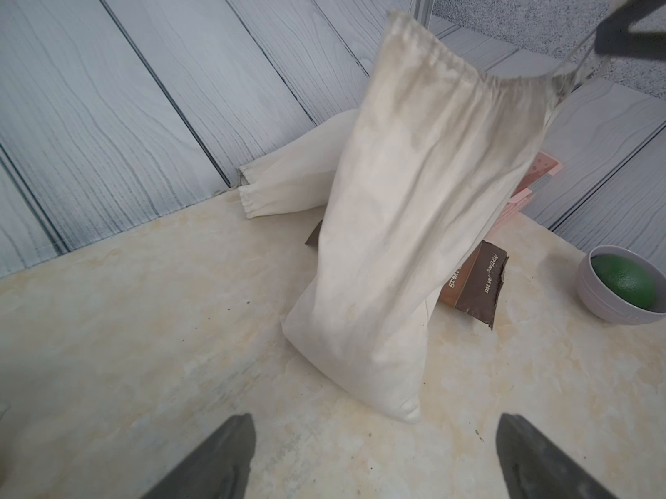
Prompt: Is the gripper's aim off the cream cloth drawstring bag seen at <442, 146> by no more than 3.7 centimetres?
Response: no

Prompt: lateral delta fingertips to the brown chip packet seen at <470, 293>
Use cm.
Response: 13.0 centimetres right

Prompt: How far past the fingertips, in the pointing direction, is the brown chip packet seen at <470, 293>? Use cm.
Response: 23.7 centimetres

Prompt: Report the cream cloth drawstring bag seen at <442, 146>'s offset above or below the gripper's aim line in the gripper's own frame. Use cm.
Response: 7.0 centimetres up

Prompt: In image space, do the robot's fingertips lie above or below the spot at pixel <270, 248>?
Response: below

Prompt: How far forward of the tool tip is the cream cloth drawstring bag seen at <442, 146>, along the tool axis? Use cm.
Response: 13.4 centimetres

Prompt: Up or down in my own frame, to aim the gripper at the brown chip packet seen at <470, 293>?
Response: down

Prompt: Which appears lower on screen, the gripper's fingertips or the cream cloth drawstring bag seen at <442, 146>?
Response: the gripper's fingertips

